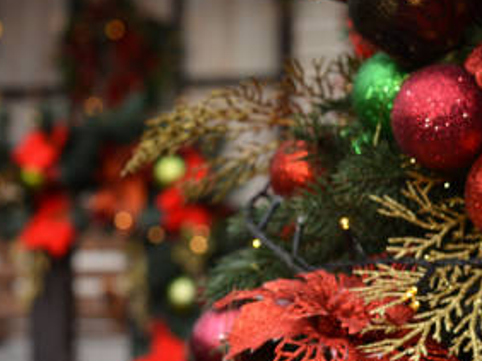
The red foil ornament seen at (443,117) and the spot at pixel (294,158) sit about 18.7 centimetres from each other.
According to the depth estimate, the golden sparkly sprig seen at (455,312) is 71.5 centimetres from the camera.
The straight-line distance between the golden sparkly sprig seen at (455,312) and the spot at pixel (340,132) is 18.4 centimetres.
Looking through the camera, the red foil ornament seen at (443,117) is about 68.4 centimetres away.
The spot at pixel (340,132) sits 84.0 centimetres from the camera.
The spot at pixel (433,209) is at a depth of 71.7 centimetres.
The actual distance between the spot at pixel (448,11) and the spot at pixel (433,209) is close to 12.5 centimetres.
